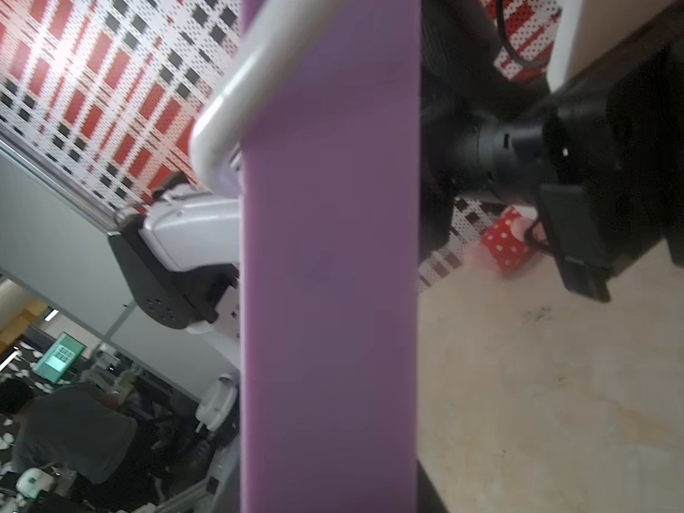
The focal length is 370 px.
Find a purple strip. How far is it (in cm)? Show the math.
Location: (329, 146)
Edges: (243, 270), (416, 272)
Apparent span = √((416 − 243)² + (272 − 270)²) = 173 px
True span ≈ 3.2 cm
Depth = focal length × true span / apparent span = 370 × 3.2 / 173 = 6.8 cm
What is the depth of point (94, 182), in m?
0.761
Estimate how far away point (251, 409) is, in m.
0.071
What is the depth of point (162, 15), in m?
0.585
